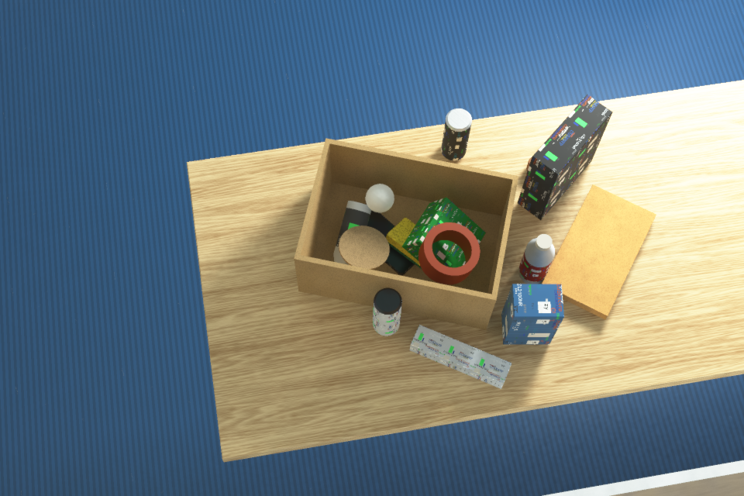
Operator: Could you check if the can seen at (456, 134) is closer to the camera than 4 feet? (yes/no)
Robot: no
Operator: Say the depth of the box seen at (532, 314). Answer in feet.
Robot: 6.4
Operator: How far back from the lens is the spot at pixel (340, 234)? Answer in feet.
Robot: 7.0
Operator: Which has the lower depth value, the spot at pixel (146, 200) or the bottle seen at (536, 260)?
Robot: bottle seen at (536, 260)
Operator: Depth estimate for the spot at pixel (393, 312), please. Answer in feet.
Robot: 6.5
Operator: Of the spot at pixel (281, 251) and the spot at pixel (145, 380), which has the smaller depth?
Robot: spot at pixel (281, 251)
